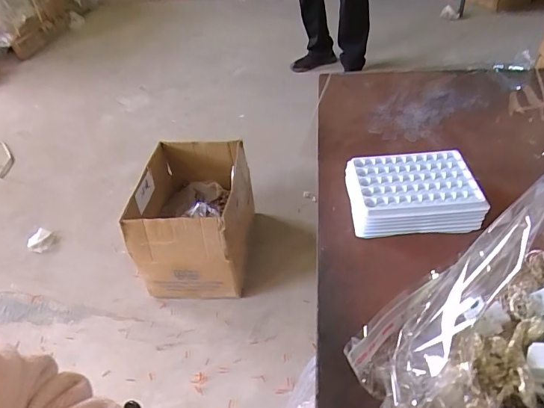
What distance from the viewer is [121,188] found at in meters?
1.67

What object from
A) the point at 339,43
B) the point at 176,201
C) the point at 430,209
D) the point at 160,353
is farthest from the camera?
the point at 339,43

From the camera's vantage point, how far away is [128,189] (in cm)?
164.9

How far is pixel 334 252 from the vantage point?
0.43m

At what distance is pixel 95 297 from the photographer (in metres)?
1.32

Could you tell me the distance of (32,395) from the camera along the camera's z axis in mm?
314

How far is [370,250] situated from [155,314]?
0.98 metres

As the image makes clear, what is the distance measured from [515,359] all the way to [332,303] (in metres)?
0.17

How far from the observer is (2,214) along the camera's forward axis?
1.68 metres

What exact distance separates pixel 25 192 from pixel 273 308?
1149 mm

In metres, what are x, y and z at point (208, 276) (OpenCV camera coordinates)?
(-0.174, 0.203, 1.187)

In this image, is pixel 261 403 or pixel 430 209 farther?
pixel 261 403

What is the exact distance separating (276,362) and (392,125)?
0.76 metres

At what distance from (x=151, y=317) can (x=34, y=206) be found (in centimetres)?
76.7

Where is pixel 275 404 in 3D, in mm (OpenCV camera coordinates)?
(9, 494, 1037)

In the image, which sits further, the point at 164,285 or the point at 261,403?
the point at 164,285

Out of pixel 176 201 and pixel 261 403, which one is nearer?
pixel 261 403

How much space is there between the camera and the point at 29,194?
67.59 inches

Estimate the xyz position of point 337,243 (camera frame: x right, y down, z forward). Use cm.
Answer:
(6.8, 4.1, 43.3)

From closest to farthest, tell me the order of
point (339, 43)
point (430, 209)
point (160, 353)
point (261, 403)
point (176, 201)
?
point (430, 209) < point (261, 403) < point (160, 353) < point (176, 201) < point (339, 43)

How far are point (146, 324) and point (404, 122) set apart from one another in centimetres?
97.0

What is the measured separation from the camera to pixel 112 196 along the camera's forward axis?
5.371ft

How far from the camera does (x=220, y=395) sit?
3.513ft
